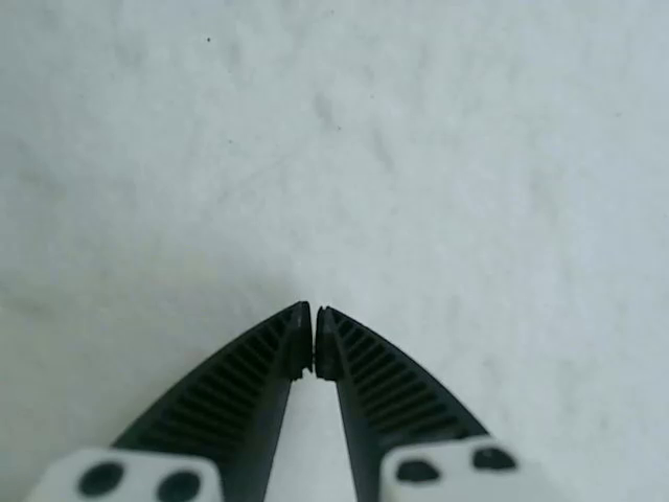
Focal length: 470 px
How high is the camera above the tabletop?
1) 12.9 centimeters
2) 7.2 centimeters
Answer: 1
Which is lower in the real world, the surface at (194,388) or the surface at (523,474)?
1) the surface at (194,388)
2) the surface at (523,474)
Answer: 1
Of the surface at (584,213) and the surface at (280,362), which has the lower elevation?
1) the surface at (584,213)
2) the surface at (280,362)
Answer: 1
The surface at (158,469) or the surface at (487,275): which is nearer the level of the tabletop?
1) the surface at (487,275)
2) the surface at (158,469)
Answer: 1
